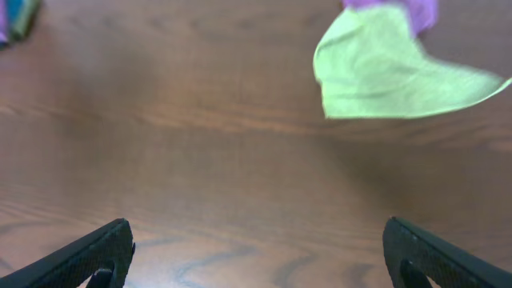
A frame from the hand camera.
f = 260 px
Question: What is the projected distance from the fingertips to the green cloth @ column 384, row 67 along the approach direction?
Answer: Approx. 14.5 in.

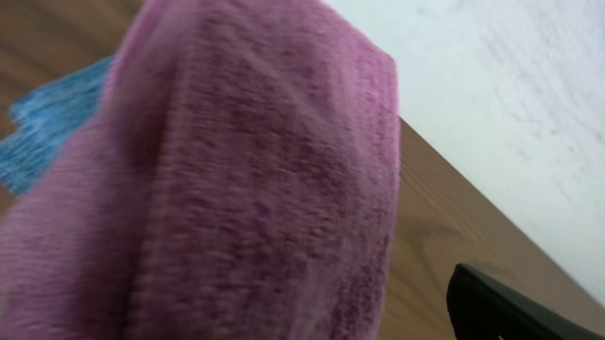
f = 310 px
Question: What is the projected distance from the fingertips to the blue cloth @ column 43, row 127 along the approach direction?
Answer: Approx. 2.3 in.

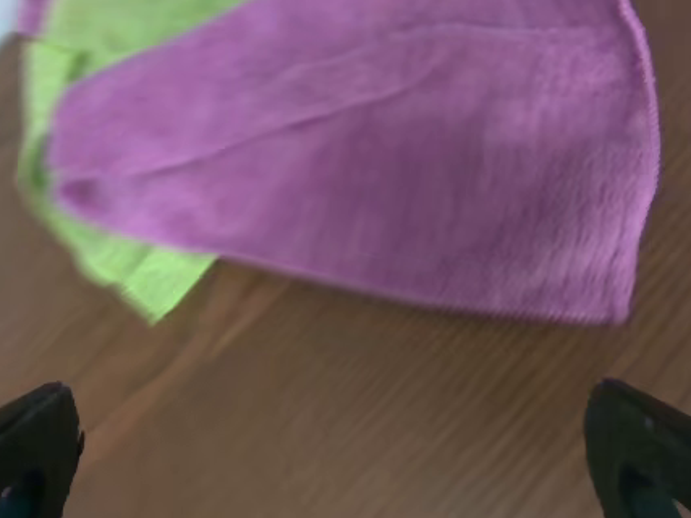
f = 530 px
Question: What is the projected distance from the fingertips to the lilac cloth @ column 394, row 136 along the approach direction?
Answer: Approx. 7.1 in.

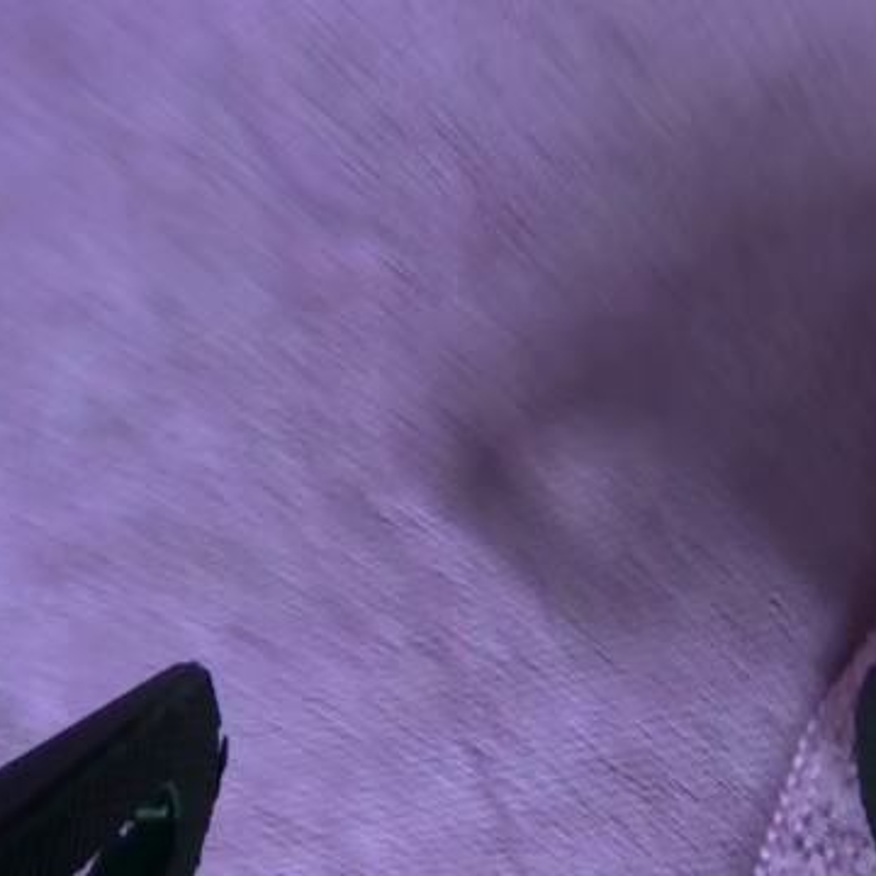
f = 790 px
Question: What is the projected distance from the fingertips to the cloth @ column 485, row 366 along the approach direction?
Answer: Approx. 2.0 in.

